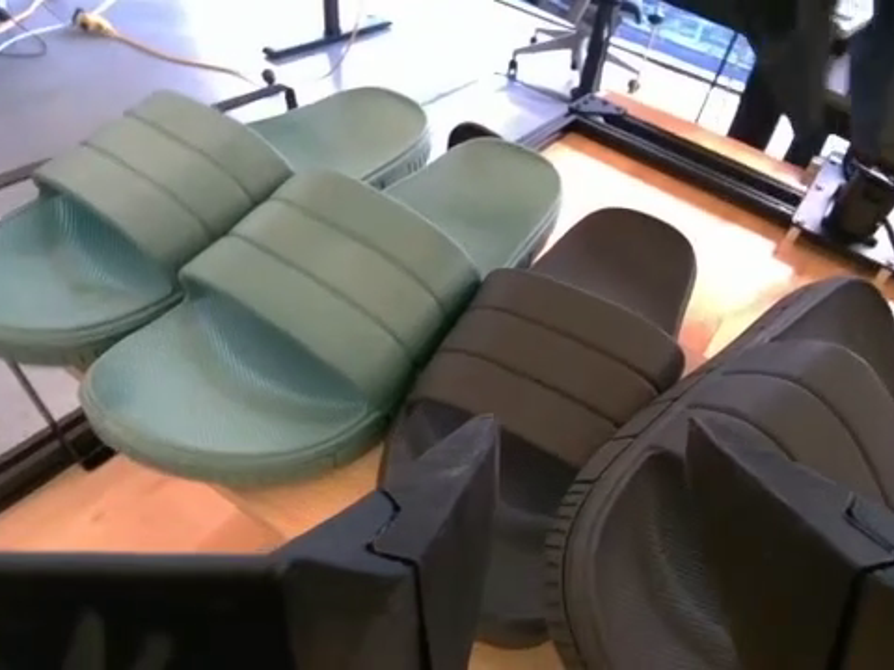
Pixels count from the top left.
The breadth of the strap at (334, 261) is about 0.08 m.
The Euclidean distance from the green slide at (58, 280) to the black slide at (557, 356) measures 0.18 m.
